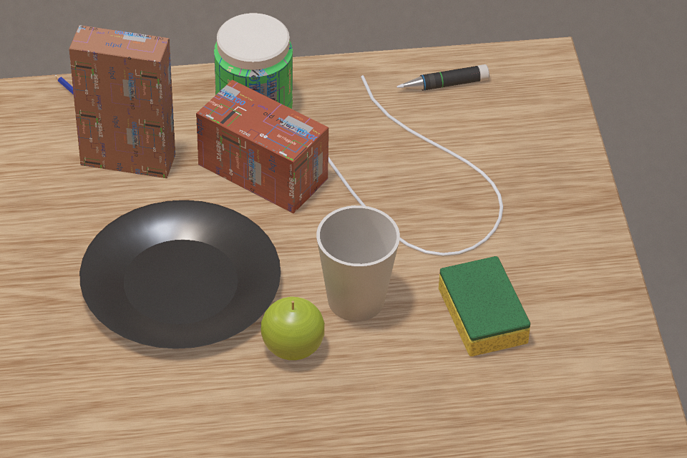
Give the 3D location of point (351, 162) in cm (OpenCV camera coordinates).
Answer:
(0.8, -7.0, 228.9)

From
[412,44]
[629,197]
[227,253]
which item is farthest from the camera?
[412,44]

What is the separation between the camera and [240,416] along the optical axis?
205.4 cm

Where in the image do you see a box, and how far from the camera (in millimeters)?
(123, 101), 2198 millimeters

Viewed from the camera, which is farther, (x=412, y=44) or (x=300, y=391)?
(x=412, y=44)

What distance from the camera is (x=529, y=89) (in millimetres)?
2369

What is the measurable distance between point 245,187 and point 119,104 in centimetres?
15.9

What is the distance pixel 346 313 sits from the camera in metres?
2.13

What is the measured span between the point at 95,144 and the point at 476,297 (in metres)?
0.43

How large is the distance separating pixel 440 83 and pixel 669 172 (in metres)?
1.24

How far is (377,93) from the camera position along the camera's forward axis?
2361mm

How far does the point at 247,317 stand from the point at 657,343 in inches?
15.60

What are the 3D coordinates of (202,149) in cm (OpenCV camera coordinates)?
(-14.5, -8.1, 226.0)

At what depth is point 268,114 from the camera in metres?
2.23

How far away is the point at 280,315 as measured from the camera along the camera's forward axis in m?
2.07

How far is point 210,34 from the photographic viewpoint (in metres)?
3.73

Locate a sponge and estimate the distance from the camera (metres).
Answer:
(484,305), 2.115 metres

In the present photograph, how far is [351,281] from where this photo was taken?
2084mm

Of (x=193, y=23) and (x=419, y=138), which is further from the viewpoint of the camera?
(x=193, y=23)
